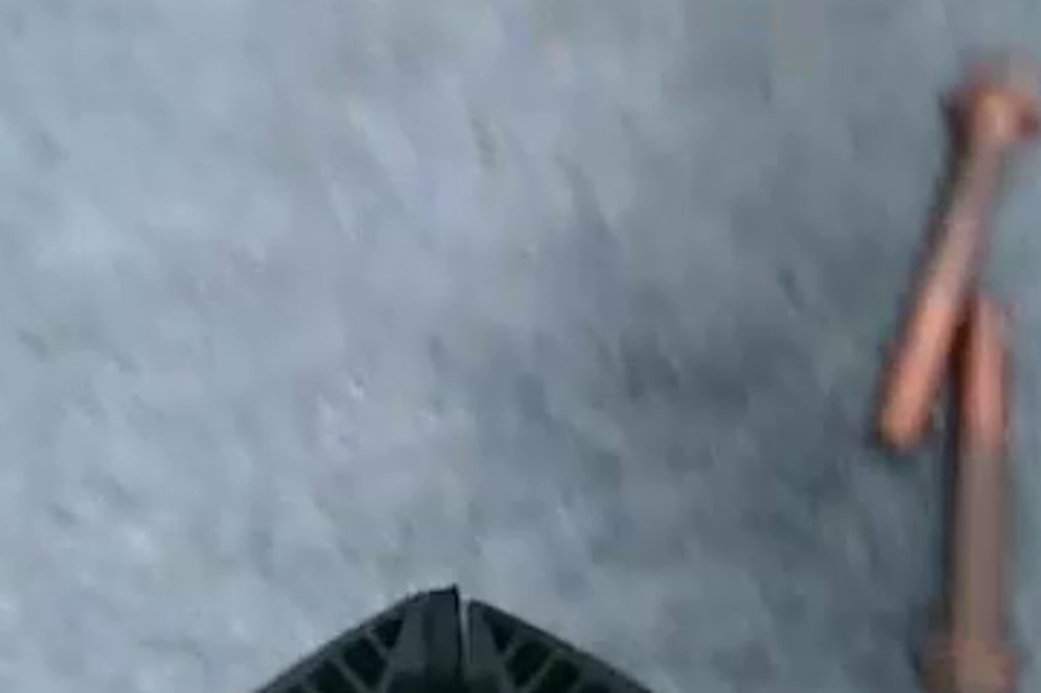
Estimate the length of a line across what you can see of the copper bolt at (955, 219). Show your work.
Actual size ≈ 6.7 cm
Endpoints: (879, 412), (1015, 70)
Apparent size = √((1015 - 879)² + (412 - 70)²) = 368 px
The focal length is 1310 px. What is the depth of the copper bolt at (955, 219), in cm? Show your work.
Depth = focal length × actual size / apparent size = 1310 × 6.7 / 368 = 23.9 cm
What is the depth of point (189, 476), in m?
0.24
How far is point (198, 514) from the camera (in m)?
0.24
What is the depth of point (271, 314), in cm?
24.4
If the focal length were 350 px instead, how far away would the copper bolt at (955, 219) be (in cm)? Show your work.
Depth = focal length × actual size / apparent size = 350 × 6.7 / 368 = 6.4 cm
